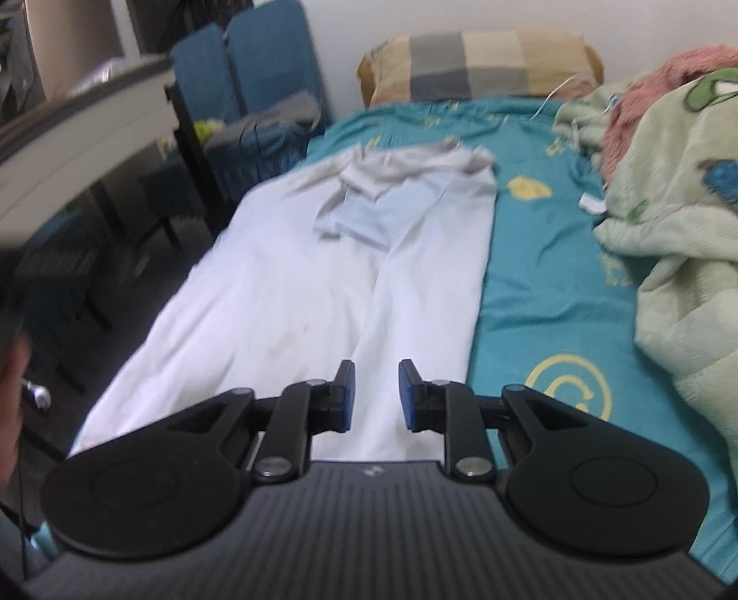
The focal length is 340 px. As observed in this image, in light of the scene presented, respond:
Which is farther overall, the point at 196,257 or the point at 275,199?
the point at 196,257

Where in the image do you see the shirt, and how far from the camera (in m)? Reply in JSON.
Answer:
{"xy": [286, 286], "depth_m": 0.369}

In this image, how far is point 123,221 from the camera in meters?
1.469

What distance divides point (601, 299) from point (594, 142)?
38.8cm

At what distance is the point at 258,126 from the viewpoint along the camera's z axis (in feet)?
3.544

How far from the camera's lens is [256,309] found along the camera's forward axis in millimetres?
348

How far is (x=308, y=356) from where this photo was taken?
28.5cm

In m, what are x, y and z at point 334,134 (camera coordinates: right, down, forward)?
(-0.108, -0.398, 0.831)

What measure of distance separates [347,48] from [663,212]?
1349 mm

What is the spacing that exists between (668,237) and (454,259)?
0.685ft

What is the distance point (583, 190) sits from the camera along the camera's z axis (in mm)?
444

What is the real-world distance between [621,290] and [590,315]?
7.2 centimetres

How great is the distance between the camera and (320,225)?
454 mm

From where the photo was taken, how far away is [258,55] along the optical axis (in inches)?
46.93

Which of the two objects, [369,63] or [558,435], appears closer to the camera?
[558,435]

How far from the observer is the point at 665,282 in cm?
22.7

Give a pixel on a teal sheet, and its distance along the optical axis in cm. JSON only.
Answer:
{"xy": [544, 276], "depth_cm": 31.5}

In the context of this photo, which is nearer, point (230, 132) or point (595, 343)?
point (595, 343)

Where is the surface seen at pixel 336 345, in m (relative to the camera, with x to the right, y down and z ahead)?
(-0.033, 0.049, 0.287)
